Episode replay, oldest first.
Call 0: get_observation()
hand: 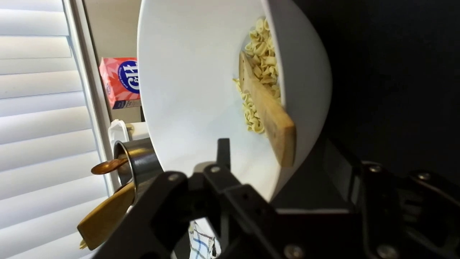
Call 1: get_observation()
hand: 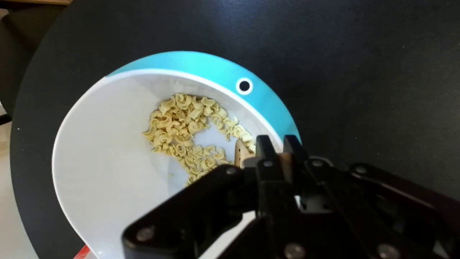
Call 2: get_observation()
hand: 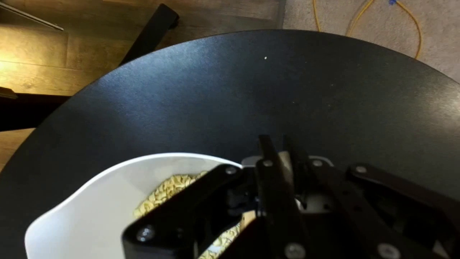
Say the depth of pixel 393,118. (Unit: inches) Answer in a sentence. The camera is 16.2 in from pixel 393,118.
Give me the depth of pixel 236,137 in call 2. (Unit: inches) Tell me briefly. 16.4 in or so.
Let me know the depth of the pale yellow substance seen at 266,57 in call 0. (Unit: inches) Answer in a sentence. It's roughly 14.7 in from the lens.
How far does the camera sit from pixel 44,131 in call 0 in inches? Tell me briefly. 32.4 in.
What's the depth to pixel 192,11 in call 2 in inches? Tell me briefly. 45.7 in, roughly.
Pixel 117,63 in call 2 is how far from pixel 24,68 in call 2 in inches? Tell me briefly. Somewhere around 16.0 in.
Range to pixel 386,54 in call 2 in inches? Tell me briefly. Close to 15.9 in.
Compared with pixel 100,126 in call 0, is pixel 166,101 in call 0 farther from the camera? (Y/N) N
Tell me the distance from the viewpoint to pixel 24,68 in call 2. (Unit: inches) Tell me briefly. 45.8 in from the camera.
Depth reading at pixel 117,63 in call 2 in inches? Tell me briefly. 45.9 in, roughly.
